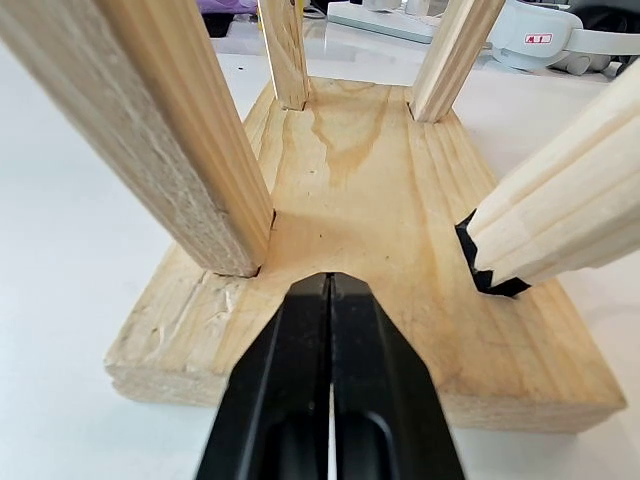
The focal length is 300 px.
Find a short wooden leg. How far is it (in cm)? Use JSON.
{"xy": [470, 19], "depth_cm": 18.3}
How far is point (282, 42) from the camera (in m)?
0.197
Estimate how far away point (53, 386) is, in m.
0.099
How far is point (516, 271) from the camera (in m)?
0.104
